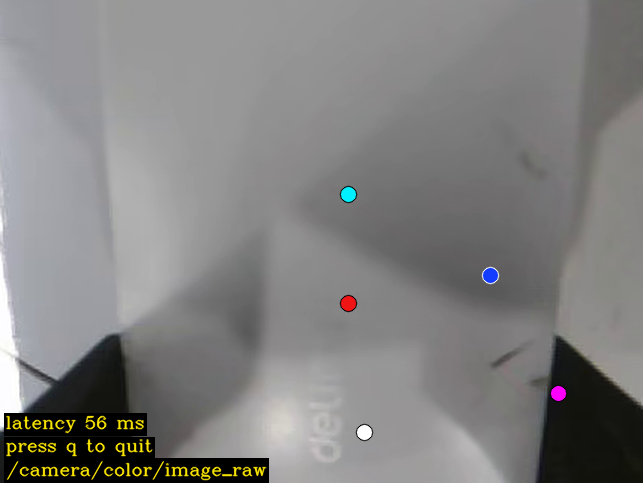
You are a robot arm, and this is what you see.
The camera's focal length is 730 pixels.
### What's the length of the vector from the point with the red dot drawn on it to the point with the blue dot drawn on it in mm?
19

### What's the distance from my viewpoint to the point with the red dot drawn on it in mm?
100

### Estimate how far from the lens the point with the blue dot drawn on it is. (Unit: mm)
97

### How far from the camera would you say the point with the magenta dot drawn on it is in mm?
98

